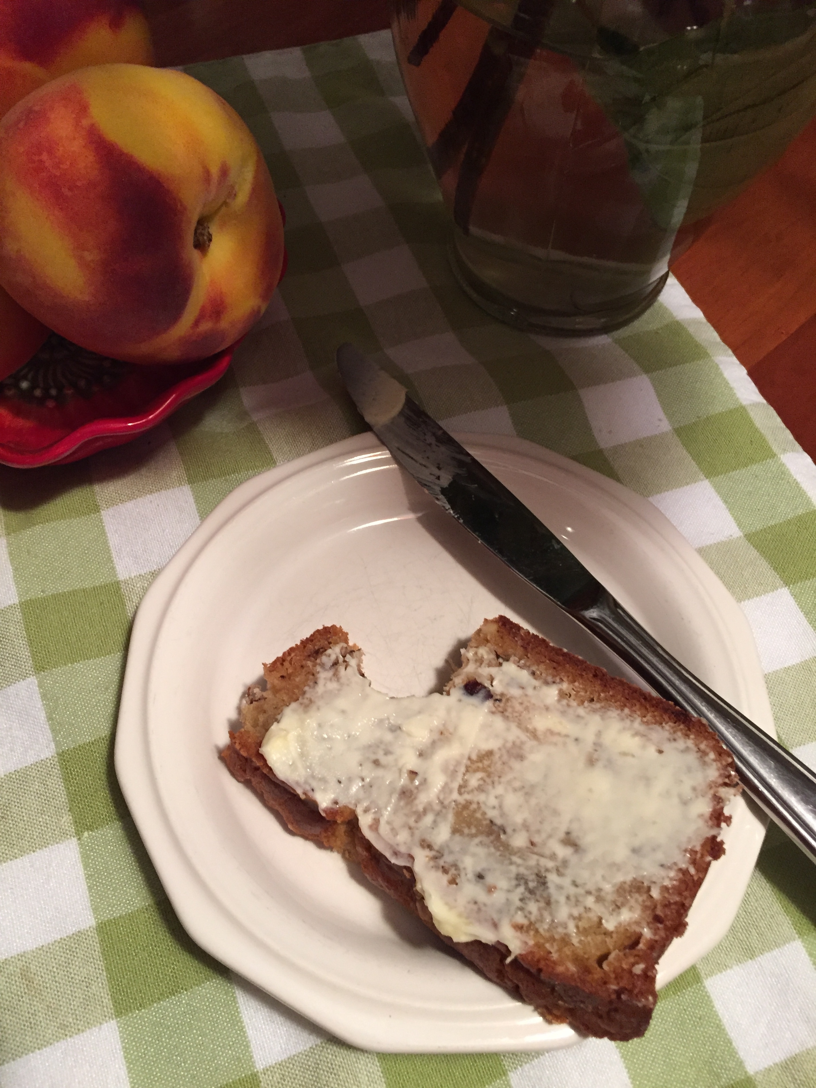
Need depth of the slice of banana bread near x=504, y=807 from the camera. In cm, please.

about 24.3 centimeters

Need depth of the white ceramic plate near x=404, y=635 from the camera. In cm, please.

about 28.6 centimeters

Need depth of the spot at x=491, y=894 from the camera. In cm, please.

about 23.2 centimeters

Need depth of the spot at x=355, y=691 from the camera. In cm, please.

about 25.7 centimeters

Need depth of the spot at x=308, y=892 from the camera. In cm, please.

about 24.9 centimeters

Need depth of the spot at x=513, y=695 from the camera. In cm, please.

about 25.9 centimeters

